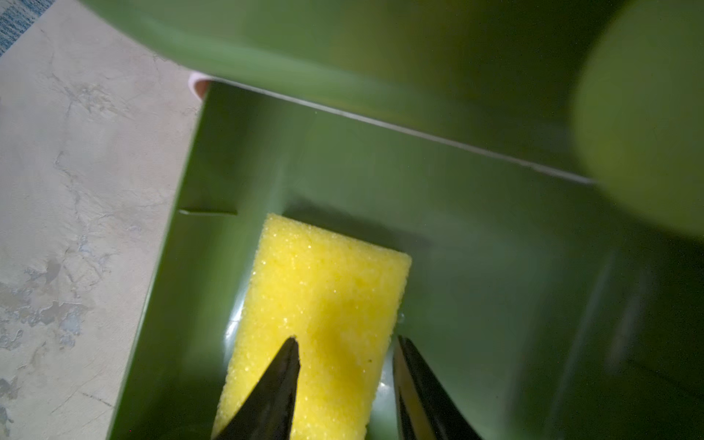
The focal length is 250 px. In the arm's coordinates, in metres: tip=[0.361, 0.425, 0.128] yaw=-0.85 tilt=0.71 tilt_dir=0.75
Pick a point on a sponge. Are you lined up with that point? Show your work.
Sponge: pixel (323, 304)
Going straight down, the gripper lands at: (349, 347)
Offset right in the image: about -0.012 m
Offset up in the image: about 0.018 m
Image right, in the arm's axes = (cos(yaw), sin(yaw)) = (cos(-0.85), sin(-0.85)) = (0.660, -0.751)
Image up, in the arm's axes = (-sin(yaw), cos(yaw)) = (0.751, 0.660)
Move = offset right * image right + offset up * image up = -0.012 * (0.660, -0.751) + 0.018 * (0.751, 0.660) = (0.006, 0.021) m
Target = tip + move = (0.361, 0.425) + (0.006, 0.021) = (0.367, 0.446) m
Distance to move = sqrt(0.006^2 + 0.021^2) = 0.022 m
Lined up (within 0.02 m)? 0.022 >= 0.02, so no
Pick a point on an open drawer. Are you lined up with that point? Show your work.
Open drawer: pixel (183, 297)
Going straight down, the gripper lands at: (349, 347)
Offset right in the image: about -0.077 m
Offset up in the image: about 0.020 m
Image right, in the arm's axes = (cos(yaw), sin(yaw)) = (cos(-0.85), sin(-0.85)) = (0.660, -0.751)
Image up, in the arm's axes = (-sin(yaw), cos(yaw)) = (0.751, 0.660)
Move = offset right * image right + offset up * image up = -0.077 * (0.660, -0.751) + 0.020 * (0.751, 0.660) = (-0.036, 0.071) m
Target = tip + move = (0.361, 0.425) + (-0.036, 0.071) = (0.325, 0.496) m
Distance to move = sqrt((-0.036)^2 + 0.071^2) = 0.080 m
Lined up (within 0.02 m)? 0.080 >= 0.02, so no
